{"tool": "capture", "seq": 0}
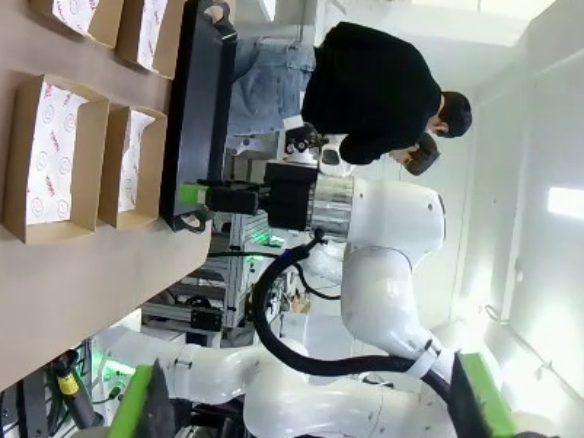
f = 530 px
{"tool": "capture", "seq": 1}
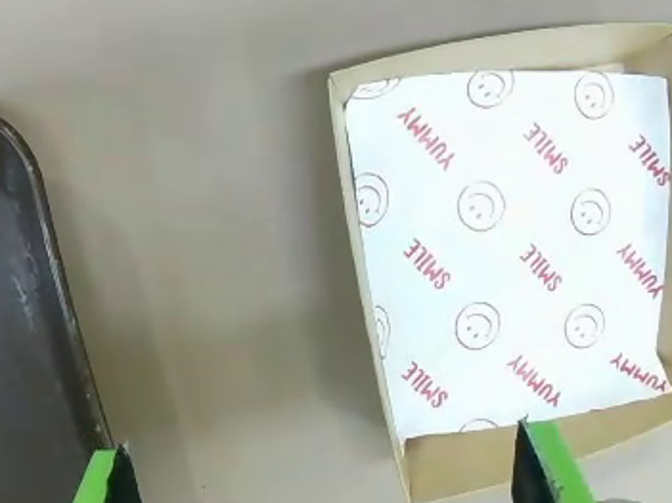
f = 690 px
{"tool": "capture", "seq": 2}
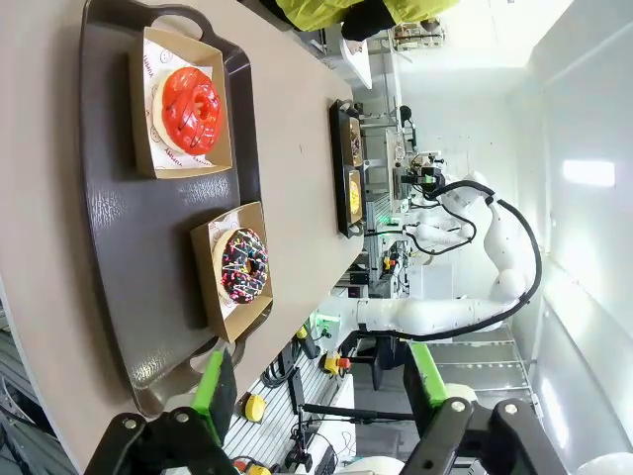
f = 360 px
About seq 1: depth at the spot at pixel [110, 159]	0.22 meters.
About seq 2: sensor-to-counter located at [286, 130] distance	0.65 meters.
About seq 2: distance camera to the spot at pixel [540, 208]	4.17 meters.
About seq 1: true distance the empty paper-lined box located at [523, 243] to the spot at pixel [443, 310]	0.04 meters.
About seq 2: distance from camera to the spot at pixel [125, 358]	0.29 meters.
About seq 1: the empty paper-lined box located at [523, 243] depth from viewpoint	0.24 meters.
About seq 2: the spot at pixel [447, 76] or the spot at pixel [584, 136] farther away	The spot at pixel [447, 76].
